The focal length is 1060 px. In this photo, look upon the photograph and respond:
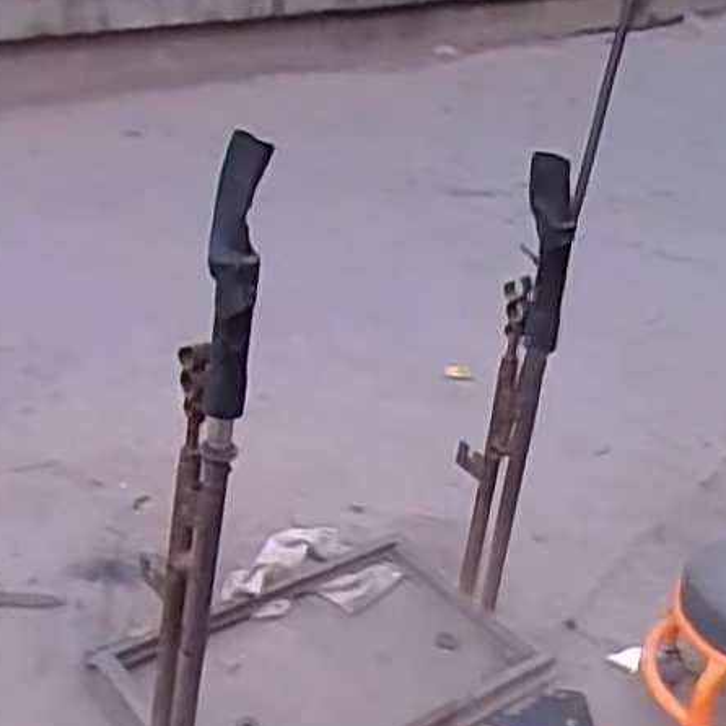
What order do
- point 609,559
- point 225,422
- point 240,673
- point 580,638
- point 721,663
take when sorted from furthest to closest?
point 609,559 → point 580,638 → point 240,673 → point 721,663 → point 225,422

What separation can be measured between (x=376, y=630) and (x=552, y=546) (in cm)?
40.2

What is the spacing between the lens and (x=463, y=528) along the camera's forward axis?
1.671 m

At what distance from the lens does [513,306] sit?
133.7cm

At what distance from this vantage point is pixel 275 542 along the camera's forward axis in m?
1.578

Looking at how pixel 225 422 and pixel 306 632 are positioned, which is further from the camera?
pixel 306 632

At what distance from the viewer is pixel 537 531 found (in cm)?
177.8

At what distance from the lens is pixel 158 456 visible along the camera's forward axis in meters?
1.754

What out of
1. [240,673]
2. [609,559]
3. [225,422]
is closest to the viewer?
[225,422]

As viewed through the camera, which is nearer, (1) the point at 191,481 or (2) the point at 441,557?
(1) the point at 191,481

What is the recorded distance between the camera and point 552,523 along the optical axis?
181.0cm

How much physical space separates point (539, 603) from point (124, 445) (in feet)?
2.435

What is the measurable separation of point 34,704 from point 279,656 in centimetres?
32.1

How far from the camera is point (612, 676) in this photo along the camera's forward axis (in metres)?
1.448

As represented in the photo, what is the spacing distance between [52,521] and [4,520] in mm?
93

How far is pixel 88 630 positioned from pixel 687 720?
781 millimetres

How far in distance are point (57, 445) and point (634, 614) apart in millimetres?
1006

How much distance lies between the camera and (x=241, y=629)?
1446mm

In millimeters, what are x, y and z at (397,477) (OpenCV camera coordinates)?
(60, 200, 1830)

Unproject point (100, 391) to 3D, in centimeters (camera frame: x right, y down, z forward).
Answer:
(-48.3, 5.3, 192.9)

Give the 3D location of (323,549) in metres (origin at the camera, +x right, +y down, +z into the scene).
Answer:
(-0.061, 0.283, 1.596)

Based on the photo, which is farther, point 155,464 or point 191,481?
point 155,464

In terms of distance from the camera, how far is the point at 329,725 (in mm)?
1307
